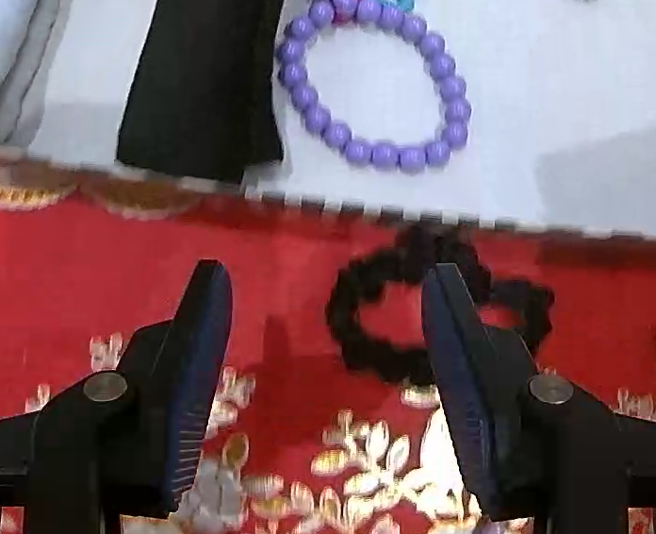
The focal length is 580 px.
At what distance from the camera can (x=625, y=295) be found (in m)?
0.202

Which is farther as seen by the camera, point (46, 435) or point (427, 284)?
point (427, 284)

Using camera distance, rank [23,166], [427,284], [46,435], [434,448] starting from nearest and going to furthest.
1. [46,435]
2. [427,284]
3. [23,166]
4. [434,448]

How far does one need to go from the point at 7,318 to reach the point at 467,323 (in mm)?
162

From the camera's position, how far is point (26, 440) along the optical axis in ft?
0.258

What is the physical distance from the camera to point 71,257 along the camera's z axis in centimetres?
19.0

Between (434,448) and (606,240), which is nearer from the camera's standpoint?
(606,240)

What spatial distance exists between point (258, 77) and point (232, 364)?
93 millimetres

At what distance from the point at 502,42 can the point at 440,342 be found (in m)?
0.147

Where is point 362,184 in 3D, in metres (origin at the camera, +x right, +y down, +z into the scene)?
(0.012, -0.028, 0.198)

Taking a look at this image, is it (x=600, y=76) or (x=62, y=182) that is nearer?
(x=62, y=182)

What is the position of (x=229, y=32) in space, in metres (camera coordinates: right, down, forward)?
(-0.032, -0.073, 0.171)

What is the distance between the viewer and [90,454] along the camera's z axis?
0.072m

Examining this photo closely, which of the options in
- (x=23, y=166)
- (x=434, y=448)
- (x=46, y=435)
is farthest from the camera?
(x=434, y=448)

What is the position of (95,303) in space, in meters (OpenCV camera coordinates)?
(-0.079, 0.015, 0.189)

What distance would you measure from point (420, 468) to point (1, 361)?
150 mm

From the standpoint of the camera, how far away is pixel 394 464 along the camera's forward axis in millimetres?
189

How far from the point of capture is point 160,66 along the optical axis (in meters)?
0.171

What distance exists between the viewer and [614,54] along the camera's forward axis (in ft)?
0.693

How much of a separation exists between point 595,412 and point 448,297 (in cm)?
4.0

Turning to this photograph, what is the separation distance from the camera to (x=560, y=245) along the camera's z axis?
201mm

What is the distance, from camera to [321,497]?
187mm

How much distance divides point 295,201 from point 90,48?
11.0 centimetres
